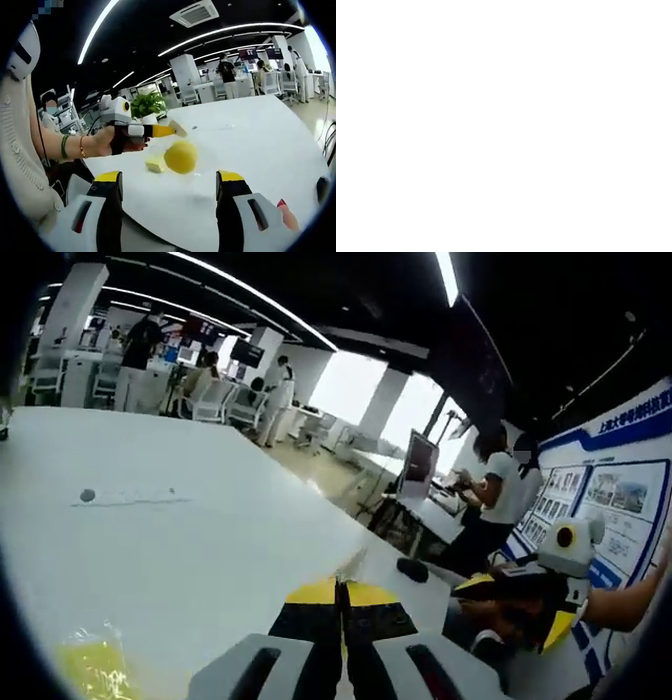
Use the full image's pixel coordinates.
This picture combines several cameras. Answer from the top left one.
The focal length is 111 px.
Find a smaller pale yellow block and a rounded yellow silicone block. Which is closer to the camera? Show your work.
Smaller pale yellow block: pixel (155, 165), depth ≈ 42.0 cm
Rounded yellow silicone block: pixel (180, 156), depth ≈ 21.6 cm
Compare the depths: 21.6 < 42.0
Closer: rounded yellow silicone block
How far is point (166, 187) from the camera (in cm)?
33.4
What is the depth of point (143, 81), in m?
5.520
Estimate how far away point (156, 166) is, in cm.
41.4
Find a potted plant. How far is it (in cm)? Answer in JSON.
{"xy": [147, 104], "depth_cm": 91.2}
